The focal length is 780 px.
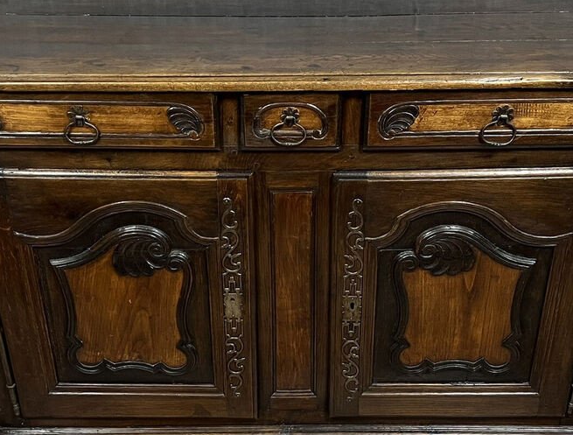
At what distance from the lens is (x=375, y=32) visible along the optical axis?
1.15m

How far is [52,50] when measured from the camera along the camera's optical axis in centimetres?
110

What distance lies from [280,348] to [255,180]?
1.03 ft

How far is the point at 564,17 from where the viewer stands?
1202mm

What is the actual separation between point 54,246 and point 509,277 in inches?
27.3

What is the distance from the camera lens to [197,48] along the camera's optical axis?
1099mm

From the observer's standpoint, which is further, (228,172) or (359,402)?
(359,402)

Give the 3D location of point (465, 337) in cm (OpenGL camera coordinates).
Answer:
(29, -19, -126)

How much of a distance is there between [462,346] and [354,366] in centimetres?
18

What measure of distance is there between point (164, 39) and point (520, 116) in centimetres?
52

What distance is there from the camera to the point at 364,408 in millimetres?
1339

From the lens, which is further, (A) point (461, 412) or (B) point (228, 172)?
(A) point (461, 412)

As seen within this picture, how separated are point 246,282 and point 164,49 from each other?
1.23ft

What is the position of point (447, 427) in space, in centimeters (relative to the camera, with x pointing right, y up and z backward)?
(28, -36, -136)

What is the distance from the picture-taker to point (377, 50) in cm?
109

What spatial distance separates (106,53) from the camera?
108cm

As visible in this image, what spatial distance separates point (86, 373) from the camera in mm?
1314

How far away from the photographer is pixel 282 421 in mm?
1369

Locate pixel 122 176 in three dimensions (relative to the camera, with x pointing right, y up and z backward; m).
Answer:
(-0.23, 0.06, -1.11)

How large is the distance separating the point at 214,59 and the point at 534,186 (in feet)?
1.60

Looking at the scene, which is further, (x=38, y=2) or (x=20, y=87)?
(x=38, y=2)
